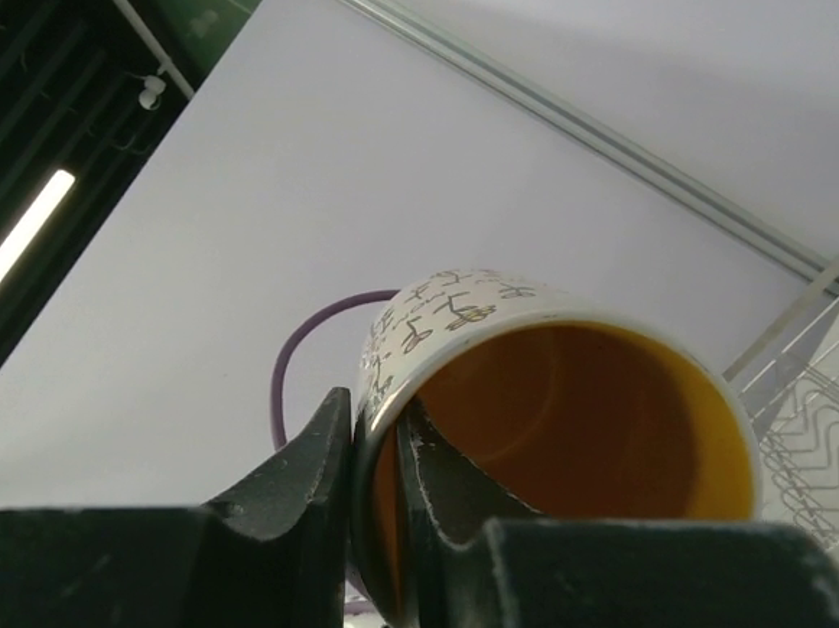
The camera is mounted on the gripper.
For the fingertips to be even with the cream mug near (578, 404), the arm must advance 0.6 inches.
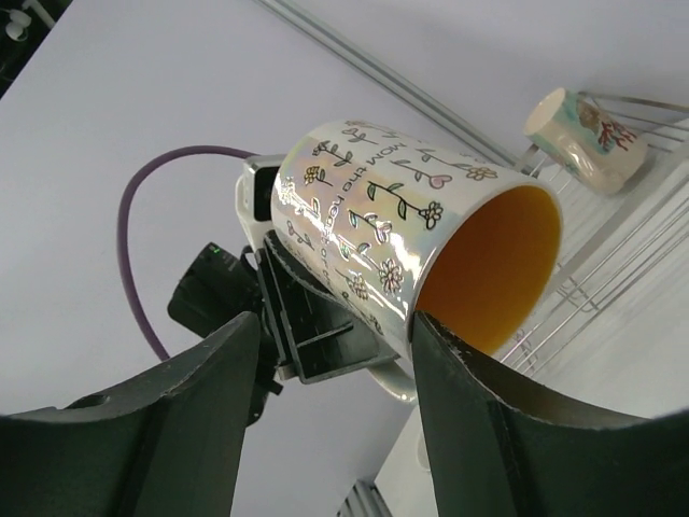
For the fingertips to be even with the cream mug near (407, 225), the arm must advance 1.0 inches.
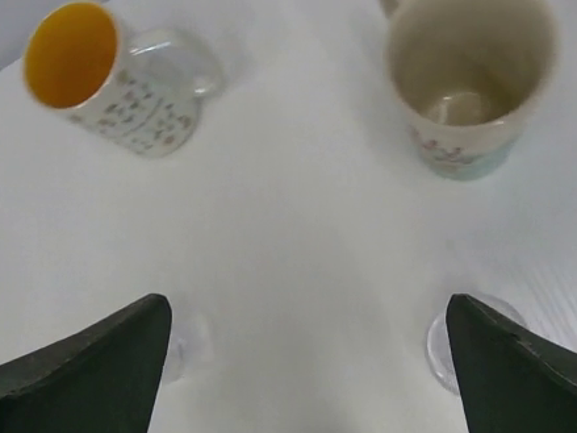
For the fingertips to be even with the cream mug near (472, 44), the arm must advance 9.0 inches.
